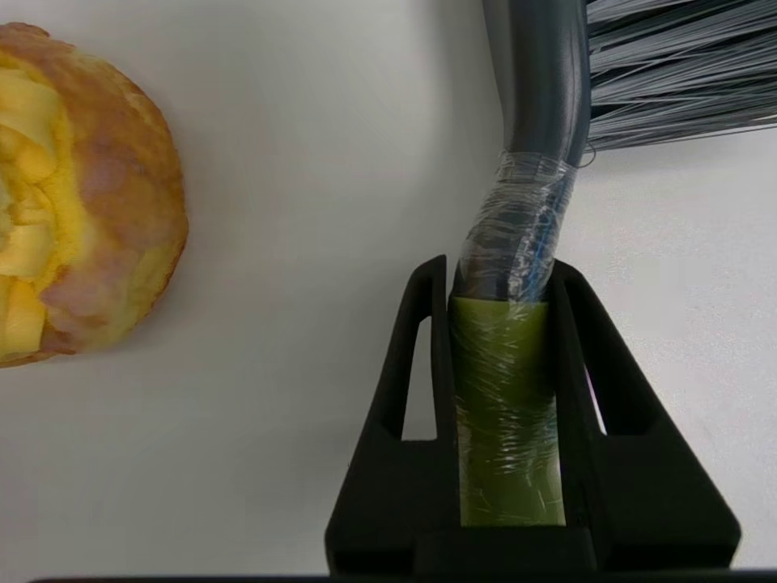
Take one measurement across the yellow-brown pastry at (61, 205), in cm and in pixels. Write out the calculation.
Physical size ≈ 6.9 cm
Opposite edges: (61, 40), (61, 355)
Apparent size = 355 - 40 = 315 px
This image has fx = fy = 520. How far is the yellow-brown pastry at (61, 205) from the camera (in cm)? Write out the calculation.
Distance = focal length · physical size / apparent size = 520 · 6.9 / 315 = 11.4 cm
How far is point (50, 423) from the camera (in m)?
0.14
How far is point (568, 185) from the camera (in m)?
0.11
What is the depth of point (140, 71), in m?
0.14
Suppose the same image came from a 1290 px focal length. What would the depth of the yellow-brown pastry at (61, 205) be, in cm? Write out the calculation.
Distance = focal length · physical size / apparent size = 1290 · 6.9 / 315 = 28.3 cm
